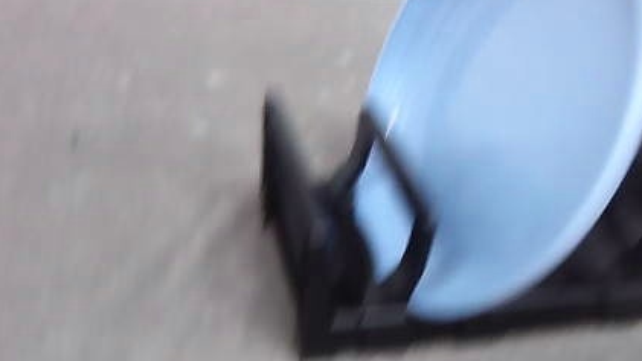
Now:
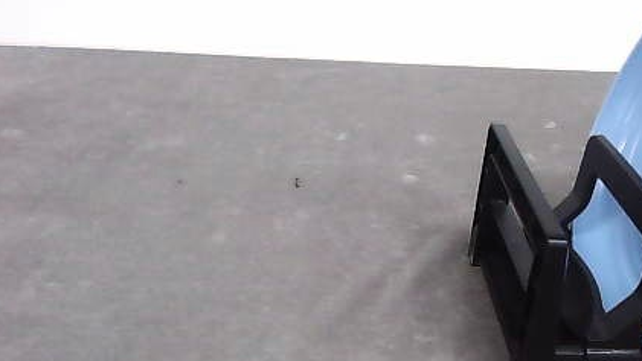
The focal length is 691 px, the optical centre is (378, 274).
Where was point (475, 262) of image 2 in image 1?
[265, 226]
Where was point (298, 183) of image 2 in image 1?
[75, 141]
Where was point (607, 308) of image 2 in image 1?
[381, 273]
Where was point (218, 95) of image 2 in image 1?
out of view
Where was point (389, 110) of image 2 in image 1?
[177, 46]
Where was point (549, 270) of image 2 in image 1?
[317, 255]
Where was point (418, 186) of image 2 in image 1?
[209, 139]
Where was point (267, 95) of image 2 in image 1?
[36, 29]
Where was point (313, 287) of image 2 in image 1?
[97, 266]
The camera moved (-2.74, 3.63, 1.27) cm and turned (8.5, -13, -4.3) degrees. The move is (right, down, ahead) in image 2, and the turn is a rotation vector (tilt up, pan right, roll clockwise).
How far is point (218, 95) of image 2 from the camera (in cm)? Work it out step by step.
In image 1: out of view, so can't triangulate
Depth by eye ≈ 60.4 cm
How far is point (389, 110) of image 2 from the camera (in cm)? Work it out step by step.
In image 1: (177, 46)
Lens distortion: small
With the camera's turn undone = (177, 46) rotated by (-8.5, 13, 4.3) degrees = (356, 154)
Shift in y = 154 − 110 = 44 px
Pixels from centre = 154 − 274 = -120 px
Depth = (focal length × move down − pixels from centre × move ahead) / shift = (691 × 3.63 − (-120) × 1.27) / 44 = (2508.33 − (-152.4)) / 44 = 2660.73 / 44 = 60.5 cm
